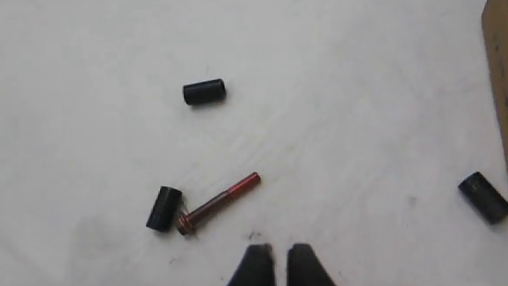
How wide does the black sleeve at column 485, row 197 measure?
17 mm

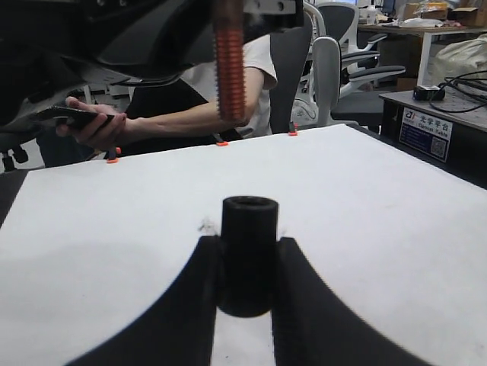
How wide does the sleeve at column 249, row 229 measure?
15 mm

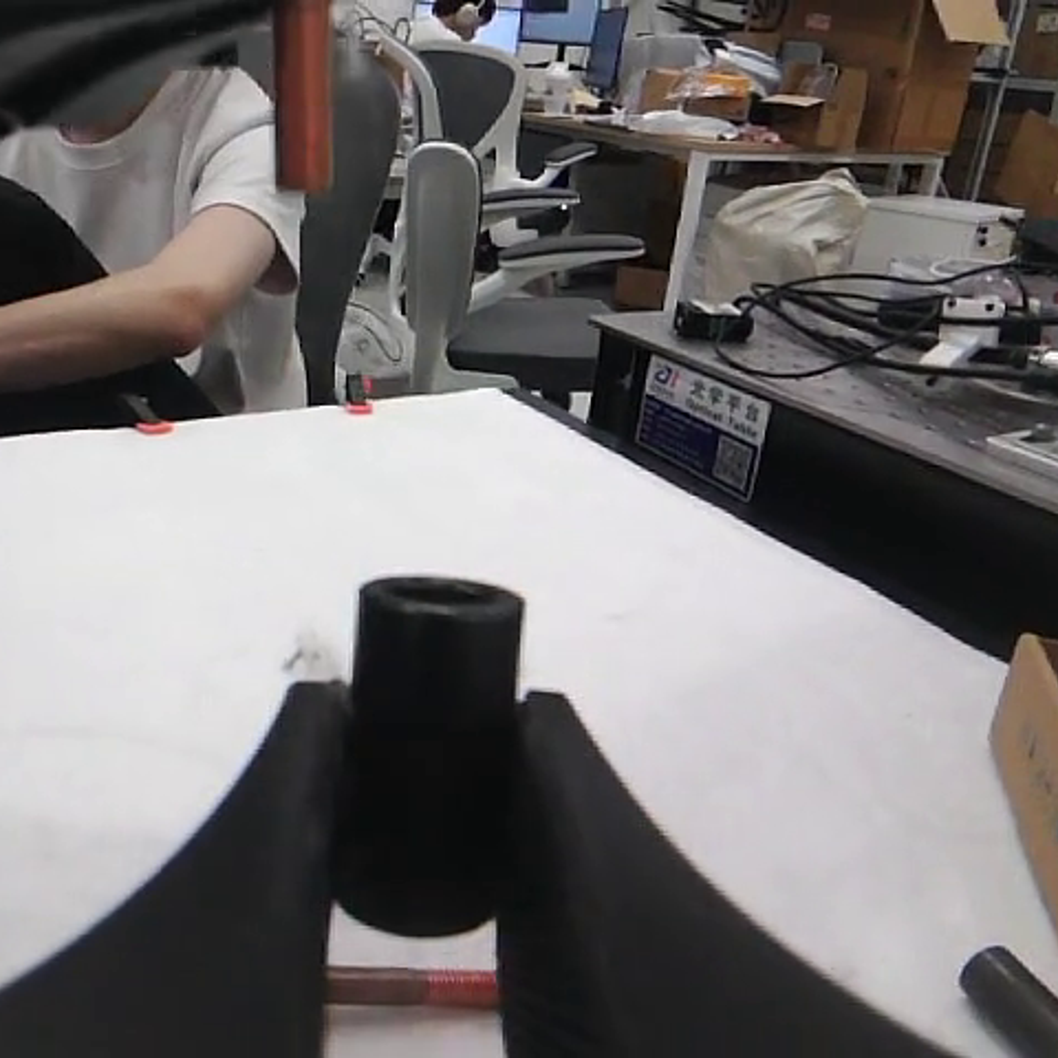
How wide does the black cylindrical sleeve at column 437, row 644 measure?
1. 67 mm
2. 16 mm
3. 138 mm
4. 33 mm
2

